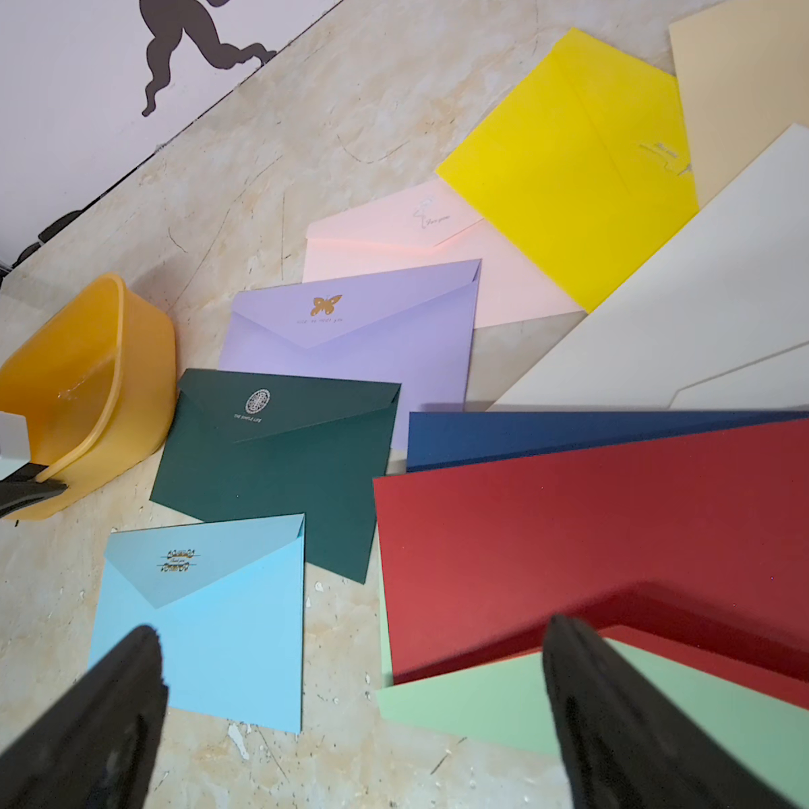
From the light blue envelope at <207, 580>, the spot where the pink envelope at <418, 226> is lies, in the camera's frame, 150 millimeters right, 232 millimeters up and 11 millimeters back.
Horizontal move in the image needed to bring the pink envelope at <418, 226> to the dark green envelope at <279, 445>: left.
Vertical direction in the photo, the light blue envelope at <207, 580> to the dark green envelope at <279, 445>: up.
